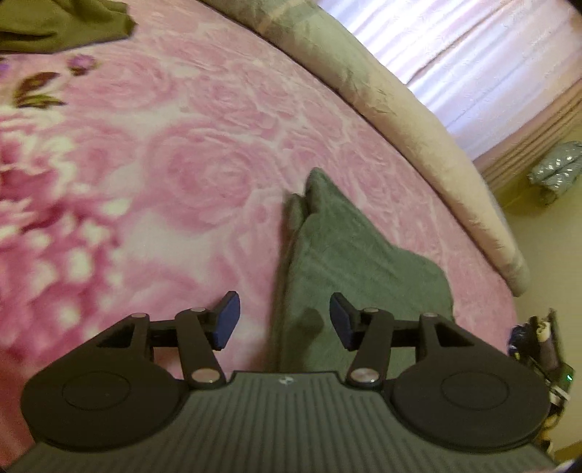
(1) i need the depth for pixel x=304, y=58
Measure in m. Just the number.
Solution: 0.497
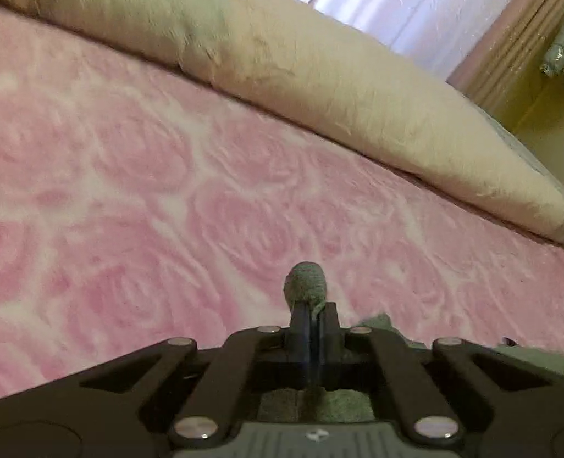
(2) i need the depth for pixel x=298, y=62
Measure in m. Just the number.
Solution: 0.499
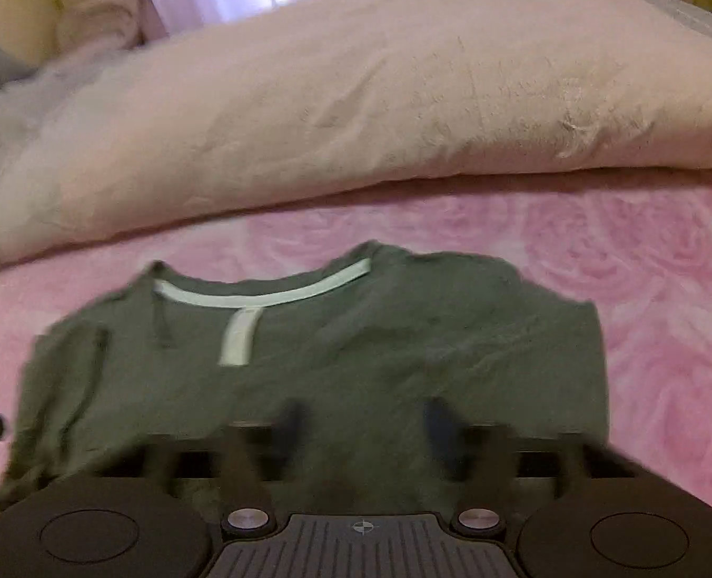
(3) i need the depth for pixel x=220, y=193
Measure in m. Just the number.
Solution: 0.346
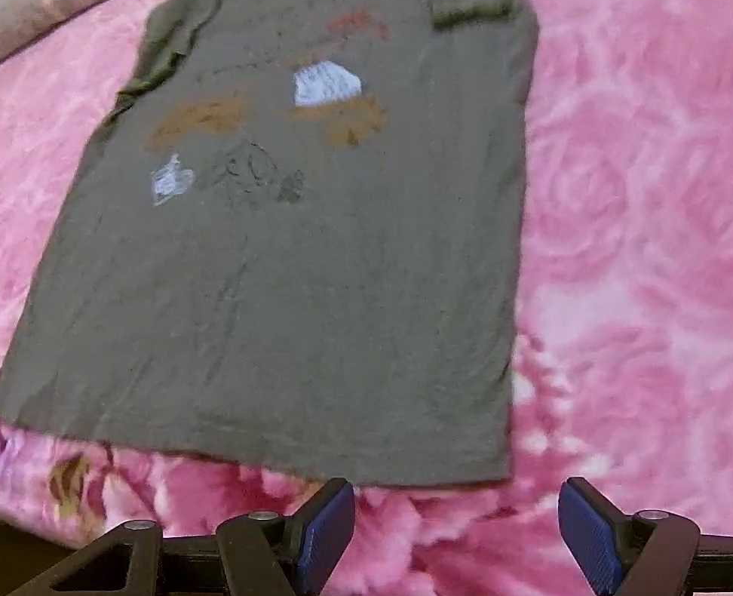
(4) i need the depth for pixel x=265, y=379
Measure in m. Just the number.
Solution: 0.335
